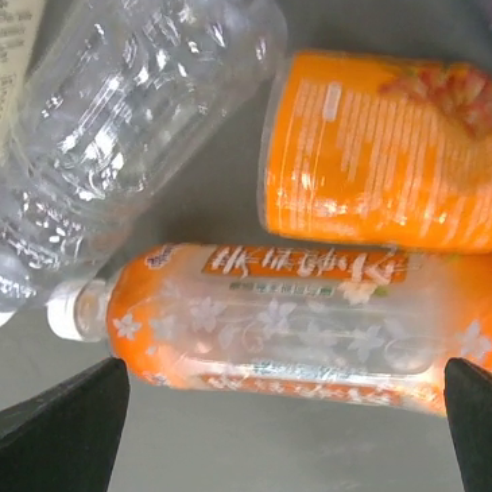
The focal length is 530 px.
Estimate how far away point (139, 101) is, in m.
0.174
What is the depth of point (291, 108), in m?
0.160
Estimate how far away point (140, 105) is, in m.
0.175
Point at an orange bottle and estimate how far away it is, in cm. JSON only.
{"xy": [390, 151], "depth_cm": 15.8}
